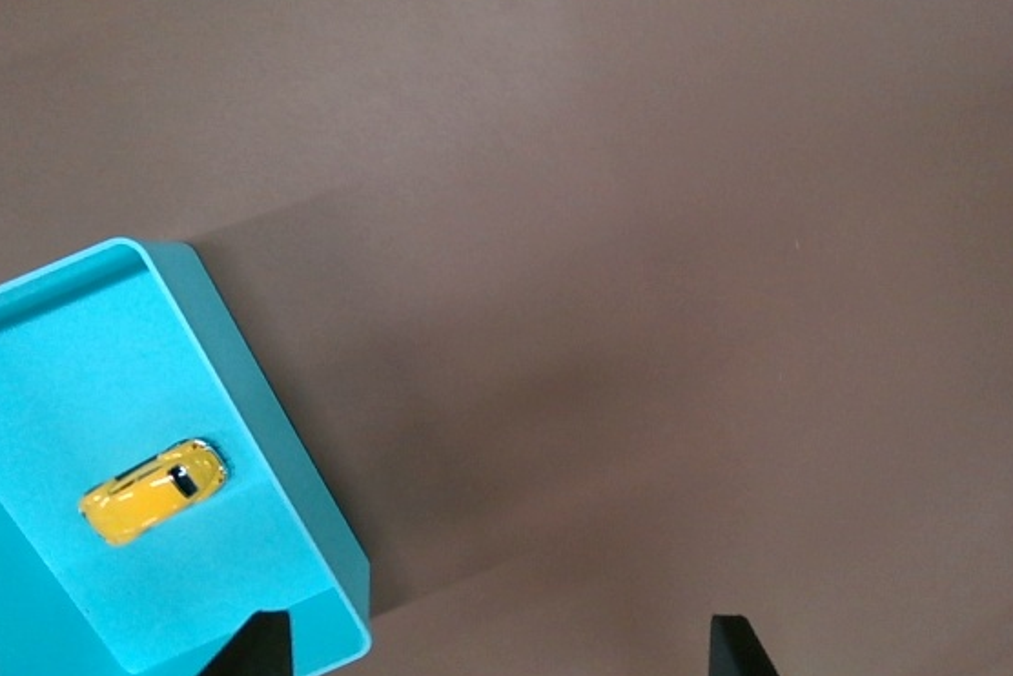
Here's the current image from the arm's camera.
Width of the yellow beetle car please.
I'd say 4.4 centimeters.
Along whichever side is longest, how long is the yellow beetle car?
Roughly 10.3 centimeters.
